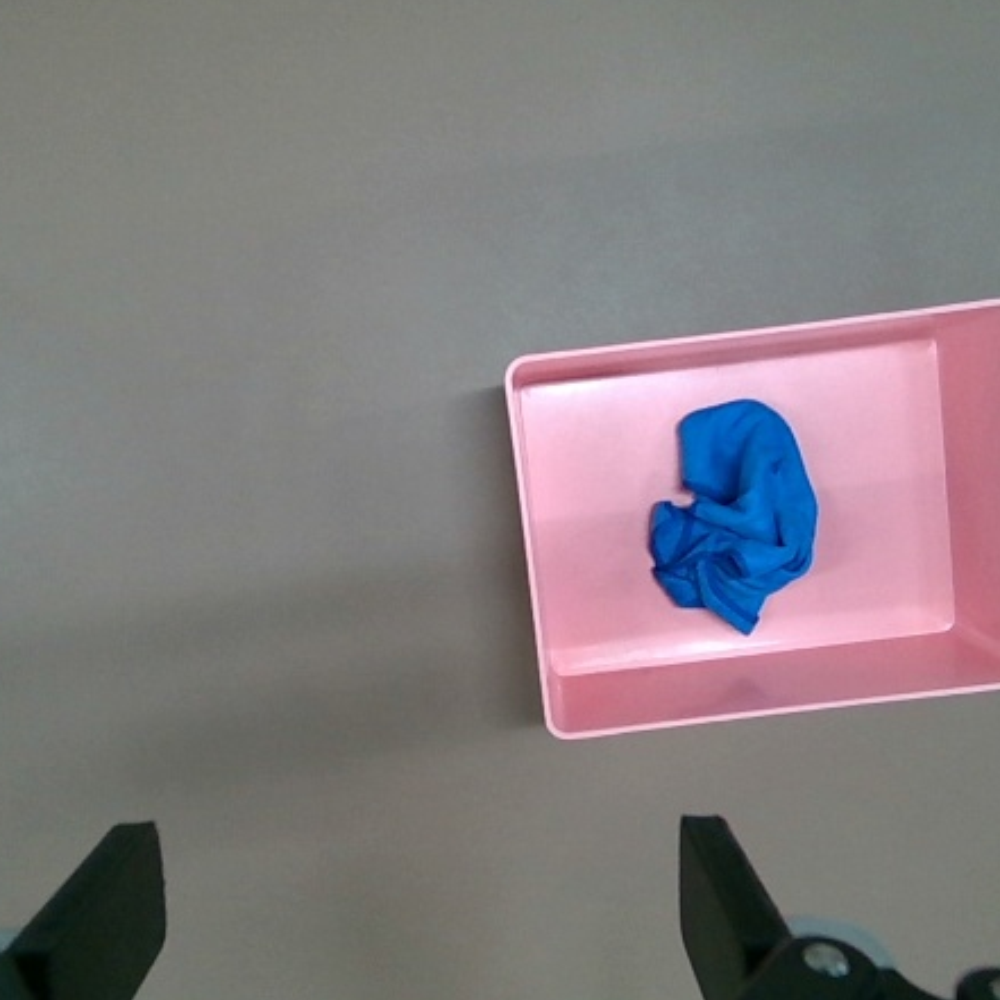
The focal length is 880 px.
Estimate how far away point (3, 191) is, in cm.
62.0
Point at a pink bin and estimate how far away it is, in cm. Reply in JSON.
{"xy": [910, 409], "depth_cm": 62.8}
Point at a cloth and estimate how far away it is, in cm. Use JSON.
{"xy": [729, 547], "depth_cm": 60.5}
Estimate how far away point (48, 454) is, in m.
0.641
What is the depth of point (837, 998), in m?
0.097
